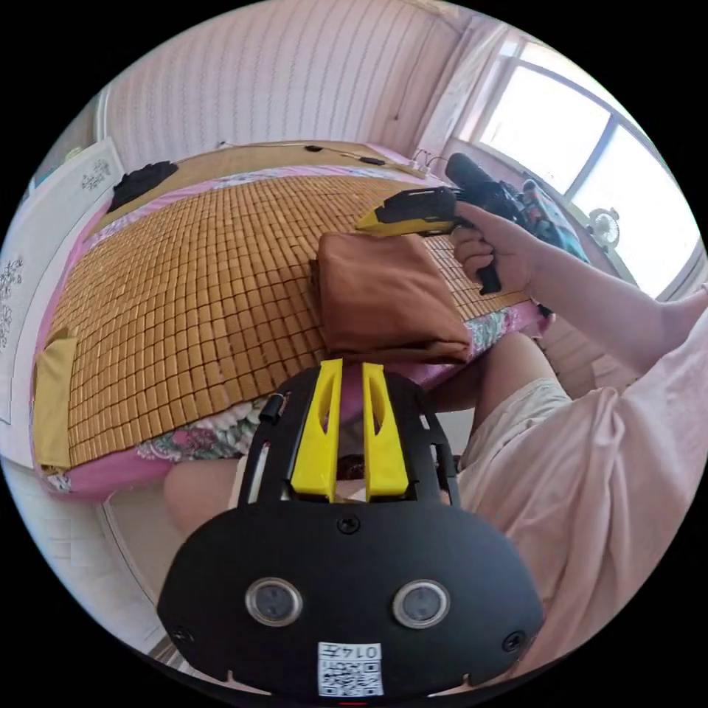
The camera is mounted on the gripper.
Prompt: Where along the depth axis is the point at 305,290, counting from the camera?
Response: The camera is 40.0 cm from the point at 305,290.

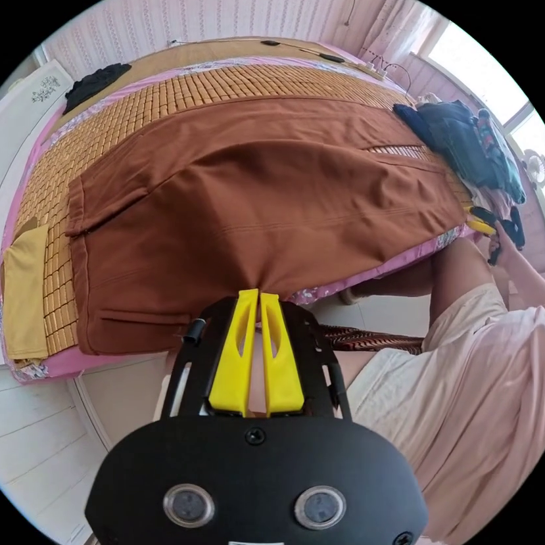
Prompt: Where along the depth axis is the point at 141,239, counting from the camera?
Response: The camera is 25.5 cm from the point at 141,239.

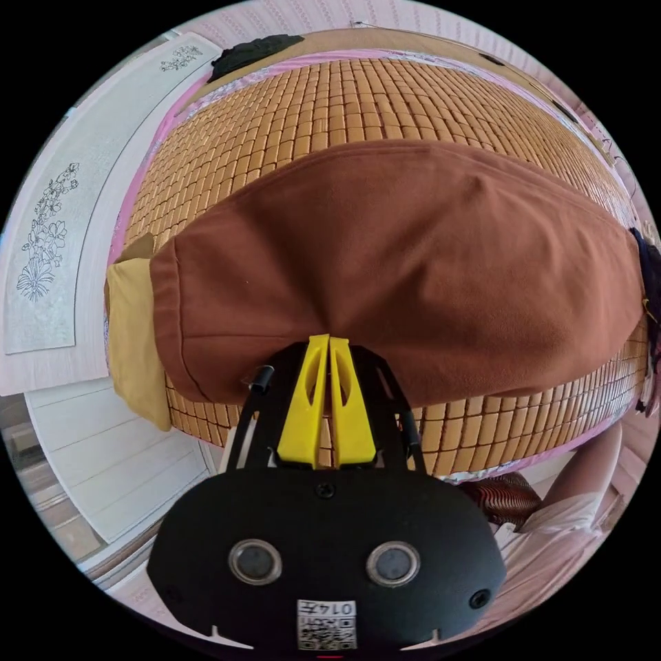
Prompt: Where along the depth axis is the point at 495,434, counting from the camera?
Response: The camera is 17.2 cm from the point at 495,434.

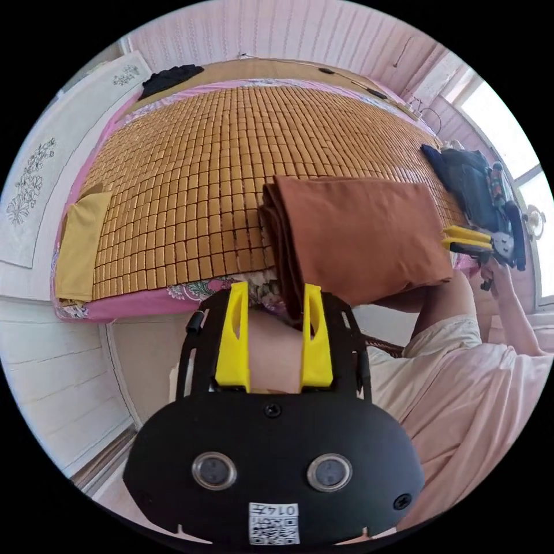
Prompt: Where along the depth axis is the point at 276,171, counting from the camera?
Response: The camera is 33.4 cm from the point at 276,171.

